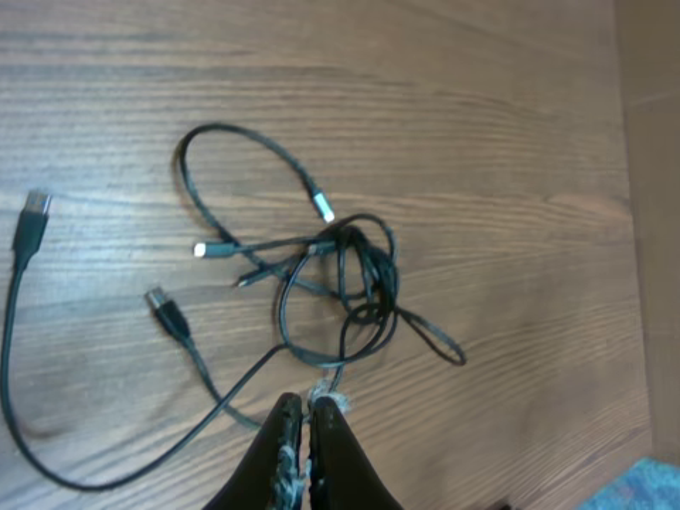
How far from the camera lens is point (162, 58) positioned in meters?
0.34

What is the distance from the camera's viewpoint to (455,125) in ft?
1.75

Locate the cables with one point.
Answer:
(340, 276)

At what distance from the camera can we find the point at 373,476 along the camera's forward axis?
6.2 cm

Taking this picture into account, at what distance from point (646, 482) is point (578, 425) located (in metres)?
0.30

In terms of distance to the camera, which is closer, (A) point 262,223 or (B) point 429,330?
(A) point 262,223

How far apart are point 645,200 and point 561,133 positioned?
23.0 centimetres

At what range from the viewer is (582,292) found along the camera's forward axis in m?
0.69

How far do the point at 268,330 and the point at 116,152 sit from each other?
178 millimetres

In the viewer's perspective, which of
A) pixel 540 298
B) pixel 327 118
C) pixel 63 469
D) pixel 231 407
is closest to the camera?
pixel 63 469

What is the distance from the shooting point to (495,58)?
587 millimetres

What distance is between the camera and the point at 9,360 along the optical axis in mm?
268

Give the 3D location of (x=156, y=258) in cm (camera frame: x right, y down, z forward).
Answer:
(-13.3, 0.3, 32.5)

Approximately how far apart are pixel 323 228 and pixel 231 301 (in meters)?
0.11

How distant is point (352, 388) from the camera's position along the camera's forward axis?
0.42m

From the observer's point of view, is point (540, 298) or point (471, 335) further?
point (540, 298)

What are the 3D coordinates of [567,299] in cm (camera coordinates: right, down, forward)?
(31.6, 6.2, 65.8)

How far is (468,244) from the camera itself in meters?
0.54
